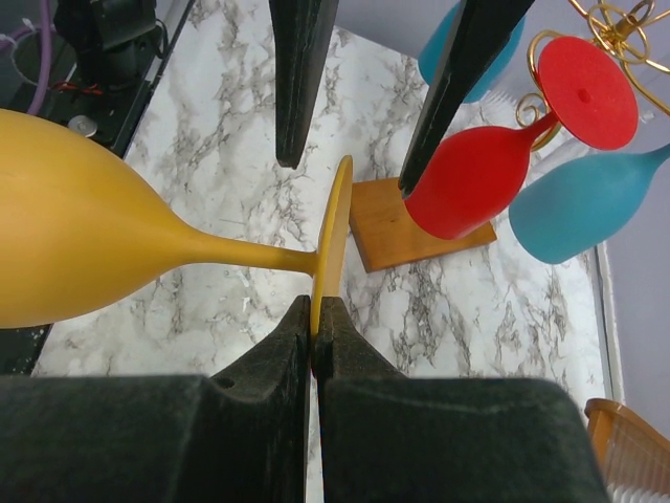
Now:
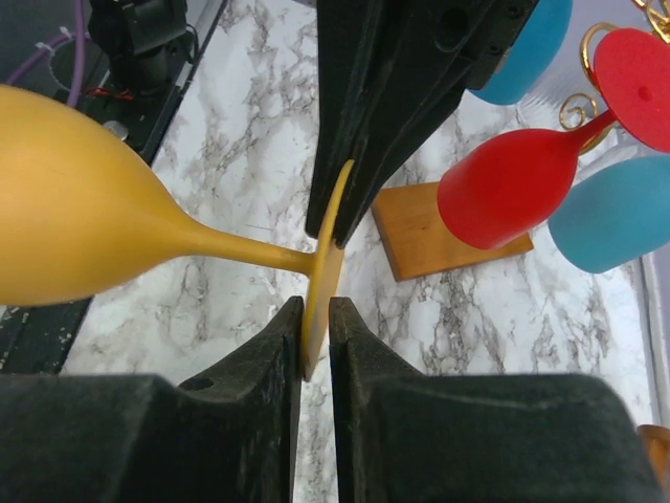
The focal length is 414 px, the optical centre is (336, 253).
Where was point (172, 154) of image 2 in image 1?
[143, 149]
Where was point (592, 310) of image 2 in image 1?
[551, 297]
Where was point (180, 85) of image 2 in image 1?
[150, 80]
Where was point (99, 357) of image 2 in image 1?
[74, 352]
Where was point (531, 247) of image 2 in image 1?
[494, 238]
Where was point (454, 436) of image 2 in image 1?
on the gripper
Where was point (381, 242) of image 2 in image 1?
[352, 234]
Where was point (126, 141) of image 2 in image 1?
[95, 137]
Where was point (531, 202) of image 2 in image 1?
[488, 195]
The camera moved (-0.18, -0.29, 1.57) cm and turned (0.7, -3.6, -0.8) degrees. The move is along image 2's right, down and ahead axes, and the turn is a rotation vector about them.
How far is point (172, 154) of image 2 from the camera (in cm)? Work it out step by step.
Same point in image 1: (143, 149)
Lens distortion: small
With the camera's turn undone = (143, 149) rotated by (-0.7, 3.6, 0.8) degrees = (176, 155)
Shift in x = 176 - 172 = 4 px, too small to triangulate
Depth ≈ 49.0 cm
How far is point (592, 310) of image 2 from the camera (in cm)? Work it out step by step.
Same point in image 1: (551, 297)
Lens distortion: small
With the camera's turn undone = (551, 297) rotated by (-0.7, 3.6, 0.8) degrees = (585, 307)
Shift in x = 585 - 592 = -7 px, too small to triangulate
Depth ≈ 58.1 cm
